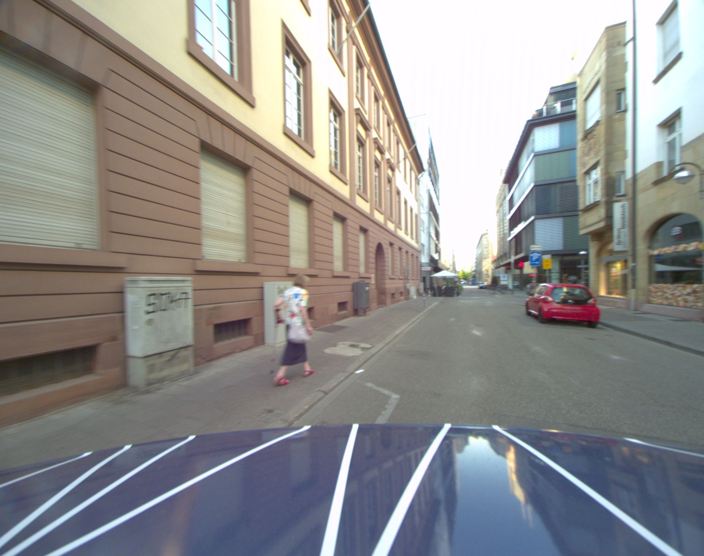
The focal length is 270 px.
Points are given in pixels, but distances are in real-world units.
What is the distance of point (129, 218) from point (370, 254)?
35.1 ft

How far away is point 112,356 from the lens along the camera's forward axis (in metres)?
3.58

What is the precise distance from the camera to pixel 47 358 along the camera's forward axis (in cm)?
303

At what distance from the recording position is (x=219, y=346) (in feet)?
17.6

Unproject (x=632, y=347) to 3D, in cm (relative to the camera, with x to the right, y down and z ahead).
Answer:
(707, 175, 669)

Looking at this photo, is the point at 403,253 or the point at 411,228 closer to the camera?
the point at 403,253

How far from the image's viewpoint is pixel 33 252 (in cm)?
319

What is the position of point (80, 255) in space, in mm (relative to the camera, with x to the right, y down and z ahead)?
(-3491, -284, 3576)

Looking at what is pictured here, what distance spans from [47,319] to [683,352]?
36.6 feet

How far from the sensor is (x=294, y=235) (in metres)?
8.02

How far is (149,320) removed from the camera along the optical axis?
3.71 metres

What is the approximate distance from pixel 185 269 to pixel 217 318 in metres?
1.09

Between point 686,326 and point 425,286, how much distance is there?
2640cm

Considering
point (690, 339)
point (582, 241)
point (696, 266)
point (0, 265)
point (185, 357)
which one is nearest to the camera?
point (0, 265)

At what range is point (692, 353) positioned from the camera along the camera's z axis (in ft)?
18.8

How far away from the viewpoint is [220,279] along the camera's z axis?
17.1 feet

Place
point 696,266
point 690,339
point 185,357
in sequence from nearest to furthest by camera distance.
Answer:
point 185,357
point 690,339
point 696,266

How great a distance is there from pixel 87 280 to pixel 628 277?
58.7 ft

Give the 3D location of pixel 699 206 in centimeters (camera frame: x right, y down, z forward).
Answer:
(1081, -220, 840)

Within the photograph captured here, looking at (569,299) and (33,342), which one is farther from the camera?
(569,299)

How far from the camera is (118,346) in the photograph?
11.9 feet

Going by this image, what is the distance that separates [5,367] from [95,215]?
1.92 m

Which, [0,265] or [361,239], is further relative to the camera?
[361,239]
